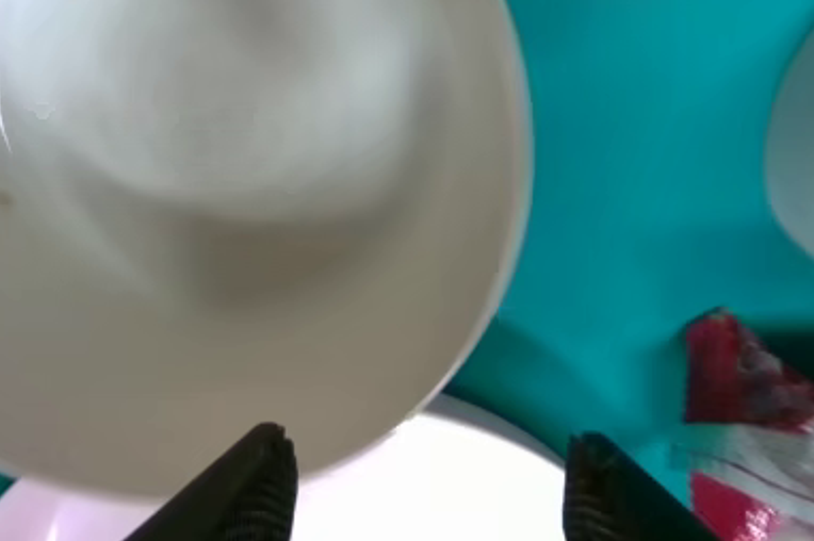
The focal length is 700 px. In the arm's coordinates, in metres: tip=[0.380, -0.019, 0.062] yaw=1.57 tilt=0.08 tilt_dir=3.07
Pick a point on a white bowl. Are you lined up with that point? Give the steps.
White bowl: pixel (139, 116)
Going straight down, the gripper lands at: (426, 338)
Gap right in the picture ~ -0.058 m
Gap up in the picture ~ 0.034 m
Picture right, in the arm's axes = (cos(yaw), sin(yaw)) = (cos(1.57), sin(1.57)) = (0.001, 1.000)
Picture up, in the arm's axes = (-sin(yaw), cos(yaw)) = (-1.000, 0.001)
Move = gap right * picture right + gap up * picture up = -0.058 * (0.001, 1.000) + 0.034 * (-1.000, 0.001) = (-0.034, -0.058) m
Target = tip + move = (0.380, -0.019) + (-0.034, -0.058) = (0.346, -0.077) m
Distance to move = sqrt((-0.034)**2 + (-0.058)**2) = 0.067 m
Lined up (within 0.02 m)? 0.067 >= 0.02, so no
